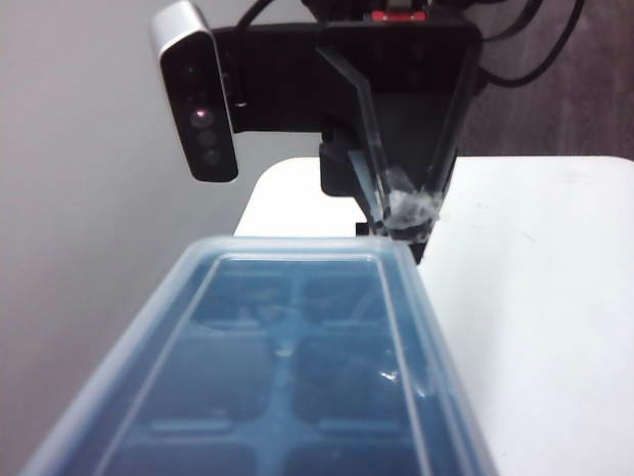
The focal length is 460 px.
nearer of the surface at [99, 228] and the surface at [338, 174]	the surface at [338, 174]
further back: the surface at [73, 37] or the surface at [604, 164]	the surface at [73, 37]
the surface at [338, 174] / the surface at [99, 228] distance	67.7 centimeters
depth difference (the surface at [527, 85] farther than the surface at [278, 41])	168.9 centimeters
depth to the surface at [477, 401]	35.4 centimeters
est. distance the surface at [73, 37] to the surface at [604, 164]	74.9 centimeters
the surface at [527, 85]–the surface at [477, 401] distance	185.3 centimeters
